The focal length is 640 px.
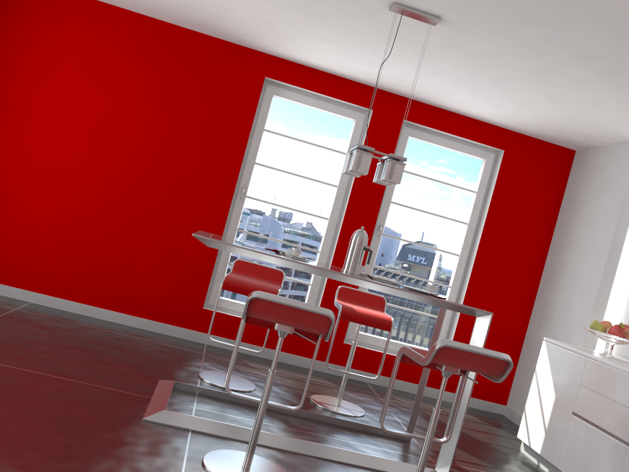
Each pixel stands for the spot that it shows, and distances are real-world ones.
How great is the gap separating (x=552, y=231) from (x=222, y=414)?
377 cm

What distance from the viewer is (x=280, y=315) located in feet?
9.24

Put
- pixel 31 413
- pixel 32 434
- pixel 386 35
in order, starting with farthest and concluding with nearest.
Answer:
pixel 386 35 > pixel 31 413 > pixel 32 434

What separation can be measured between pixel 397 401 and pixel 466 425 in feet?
1.95

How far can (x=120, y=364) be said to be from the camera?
426cm

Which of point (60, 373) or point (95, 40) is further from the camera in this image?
point (95, 40)

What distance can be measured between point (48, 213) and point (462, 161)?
147 inches

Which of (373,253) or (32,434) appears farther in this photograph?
(373,253)

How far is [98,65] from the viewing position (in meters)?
5.45

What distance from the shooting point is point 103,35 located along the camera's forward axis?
5450mm

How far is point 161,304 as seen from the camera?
18.3 feet

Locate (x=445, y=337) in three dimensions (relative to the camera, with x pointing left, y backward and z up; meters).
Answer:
(-1.24, -6.04, -0.96)

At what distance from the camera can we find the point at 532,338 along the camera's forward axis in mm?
5890

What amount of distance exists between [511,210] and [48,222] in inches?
162

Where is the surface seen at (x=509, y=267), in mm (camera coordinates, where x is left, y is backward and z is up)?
(-1838, -5990, -296)

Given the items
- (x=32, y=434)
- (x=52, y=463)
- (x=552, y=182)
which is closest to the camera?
(x=52, y=463)

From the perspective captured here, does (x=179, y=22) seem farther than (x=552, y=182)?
No

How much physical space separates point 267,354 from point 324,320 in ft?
9.83

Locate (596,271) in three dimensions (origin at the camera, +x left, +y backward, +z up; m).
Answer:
(-2.31, -5.18, -0.29)

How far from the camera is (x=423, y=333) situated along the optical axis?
6027 millimetres

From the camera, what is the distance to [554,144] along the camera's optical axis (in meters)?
6.01

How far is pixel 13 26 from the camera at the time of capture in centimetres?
535

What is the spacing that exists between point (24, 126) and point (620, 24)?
4516 mm
